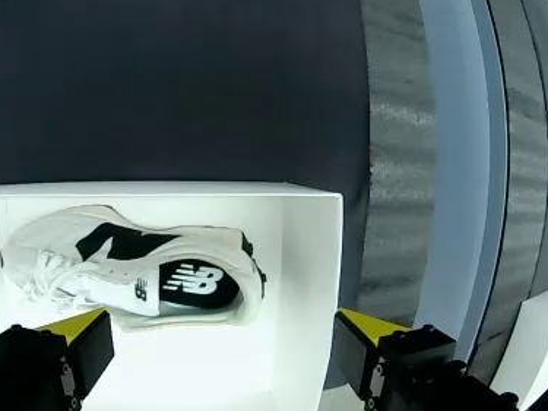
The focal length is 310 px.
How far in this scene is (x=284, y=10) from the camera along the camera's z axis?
33.8 cm

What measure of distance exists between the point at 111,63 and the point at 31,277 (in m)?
0.254

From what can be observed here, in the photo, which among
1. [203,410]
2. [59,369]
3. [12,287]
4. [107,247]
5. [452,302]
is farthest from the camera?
[452,302]

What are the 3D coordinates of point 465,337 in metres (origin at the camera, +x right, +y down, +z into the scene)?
(0.458, 0.301, 0.572)

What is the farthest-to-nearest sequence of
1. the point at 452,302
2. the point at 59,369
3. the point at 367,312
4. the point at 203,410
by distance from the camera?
the point at 452,302
the point at 367,312
the point at 203,410
the point at 59,369

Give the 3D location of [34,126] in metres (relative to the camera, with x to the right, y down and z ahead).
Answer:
(-0.279, -0.094, 0.275)

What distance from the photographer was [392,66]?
0.387 meters

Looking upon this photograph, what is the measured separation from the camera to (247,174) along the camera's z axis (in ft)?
1.145

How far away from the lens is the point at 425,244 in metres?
0.440

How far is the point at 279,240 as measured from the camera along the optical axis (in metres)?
0.370

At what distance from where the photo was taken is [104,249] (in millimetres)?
253

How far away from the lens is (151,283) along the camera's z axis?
247 millimetres

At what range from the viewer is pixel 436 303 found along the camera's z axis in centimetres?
54.1

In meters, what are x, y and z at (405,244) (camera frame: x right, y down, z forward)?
(0.196, 0.058, 0.427)

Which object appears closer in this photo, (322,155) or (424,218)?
(322,155)

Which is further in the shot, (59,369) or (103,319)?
(103,319)

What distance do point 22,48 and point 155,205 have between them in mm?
277

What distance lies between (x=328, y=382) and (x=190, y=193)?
368 mm

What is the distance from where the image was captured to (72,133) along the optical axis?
0.290 meters

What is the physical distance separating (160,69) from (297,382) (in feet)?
1.261

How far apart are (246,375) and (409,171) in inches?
14.24

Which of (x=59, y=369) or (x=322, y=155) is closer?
(x=59, y=369)

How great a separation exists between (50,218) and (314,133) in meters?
0.319
